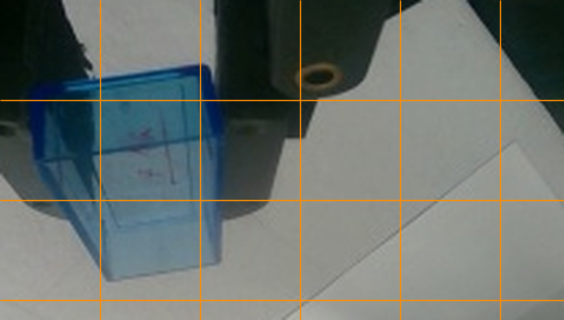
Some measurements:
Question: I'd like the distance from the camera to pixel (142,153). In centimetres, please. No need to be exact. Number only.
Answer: 8

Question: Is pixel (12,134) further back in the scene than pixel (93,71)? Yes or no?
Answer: No.

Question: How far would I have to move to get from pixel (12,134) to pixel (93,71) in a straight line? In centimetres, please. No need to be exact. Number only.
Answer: 12

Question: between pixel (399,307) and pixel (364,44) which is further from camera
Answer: pixel (399,307)

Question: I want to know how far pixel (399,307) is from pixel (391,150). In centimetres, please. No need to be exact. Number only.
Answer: 9

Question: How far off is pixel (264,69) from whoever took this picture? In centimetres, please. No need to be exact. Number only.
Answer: 8

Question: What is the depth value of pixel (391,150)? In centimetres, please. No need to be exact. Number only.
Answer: 24

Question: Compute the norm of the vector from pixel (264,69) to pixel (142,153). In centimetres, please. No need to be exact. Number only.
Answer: 2

